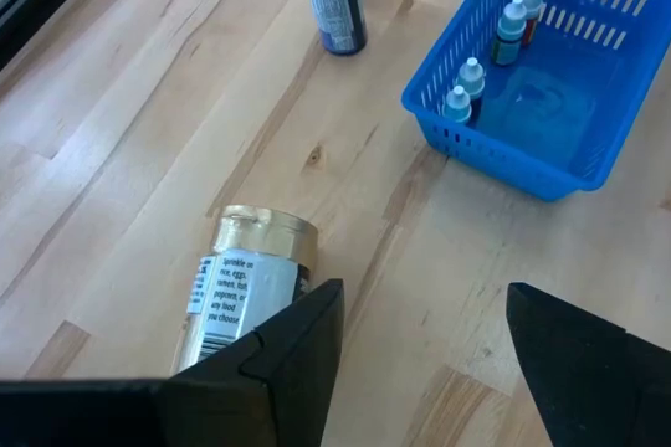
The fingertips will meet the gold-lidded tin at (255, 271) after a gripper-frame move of 3.0 inches left, 1.2 inches down and 3.0 inches forward.
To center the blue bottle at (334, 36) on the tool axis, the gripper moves 2.0 inches left and 3.4 inches up.
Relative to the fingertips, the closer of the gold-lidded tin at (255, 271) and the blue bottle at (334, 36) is the gold-lidded tin.
